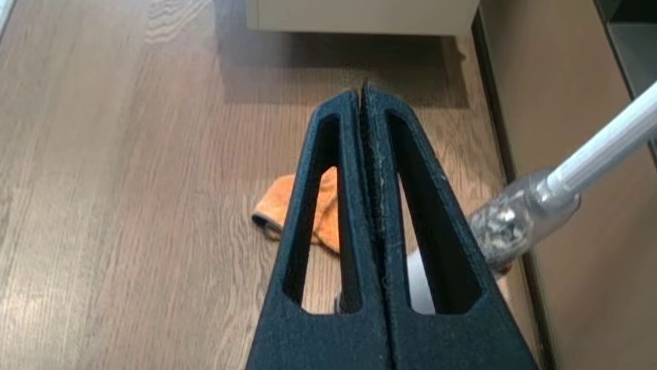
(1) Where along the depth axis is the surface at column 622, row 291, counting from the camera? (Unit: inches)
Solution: 28.9 inches
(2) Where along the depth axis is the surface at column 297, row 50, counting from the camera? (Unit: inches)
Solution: 47.5 inches
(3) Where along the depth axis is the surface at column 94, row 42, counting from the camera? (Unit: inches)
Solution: 46.3 inches
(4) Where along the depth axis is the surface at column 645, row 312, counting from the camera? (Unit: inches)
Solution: 27.1 inches
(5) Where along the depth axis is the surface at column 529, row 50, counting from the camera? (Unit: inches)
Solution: 38.0 inches
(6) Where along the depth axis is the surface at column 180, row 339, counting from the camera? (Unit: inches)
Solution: 35.3 inches
